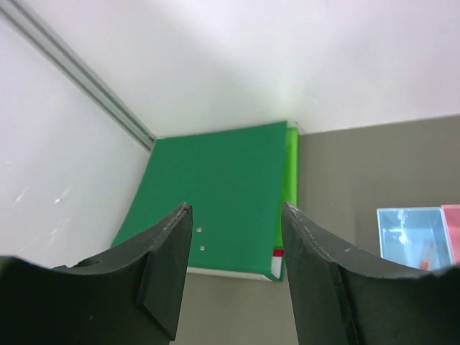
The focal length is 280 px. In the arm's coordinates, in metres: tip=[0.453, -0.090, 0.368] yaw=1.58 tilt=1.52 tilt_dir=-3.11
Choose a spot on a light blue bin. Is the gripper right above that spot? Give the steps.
Light blue bin: at (414, 240)
Going straight down, the gripper lands at: (319, 318)
Error right in the picture ≈ 0.153 m
Error up in the picture ≈ 0.092 m
Picture right, in the arm's axes = (cos(yaw), sin(yaw)) = (cos(1.58), sin(1.58)) = (-0.009, 1.000)
Picture up, in the arm's axes = (-sin(yaw), cos(yaw)) = (-1.000, -0.009)
Move = error right * picture right + error up * picture up = 0.153 * (-0.009, 1.000) + 0.092 * (-1.000, -0.009) = (-0.093, 0.152) m
New position = tip + move = (0.453, -0.090) + (-0.093, 0.152) = (0.360, 0.062) m
Length of the move = sqrt((-0.093)^2 + 0.152^2) = 0.178 m
Lined up (within 0.02 m)? 0.178 >= 0.02, so no
